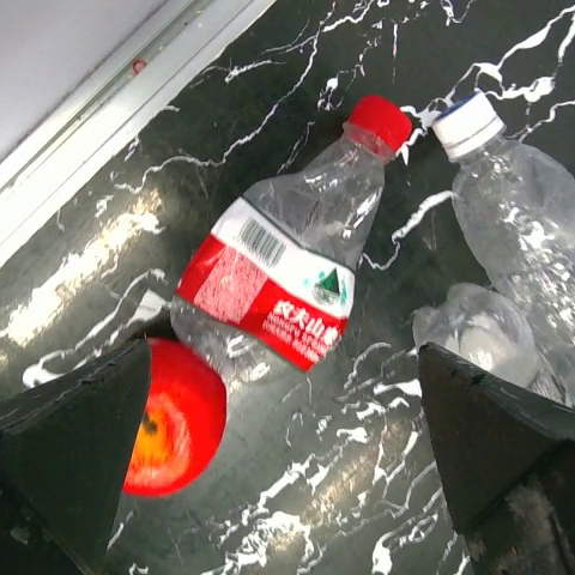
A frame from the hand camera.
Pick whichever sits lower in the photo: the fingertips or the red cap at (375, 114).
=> the fingertips
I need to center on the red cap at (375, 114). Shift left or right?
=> right
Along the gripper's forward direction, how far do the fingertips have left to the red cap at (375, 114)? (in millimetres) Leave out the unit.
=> 137
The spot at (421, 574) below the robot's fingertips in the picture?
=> yes
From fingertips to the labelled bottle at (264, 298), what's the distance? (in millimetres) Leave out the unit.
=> 100
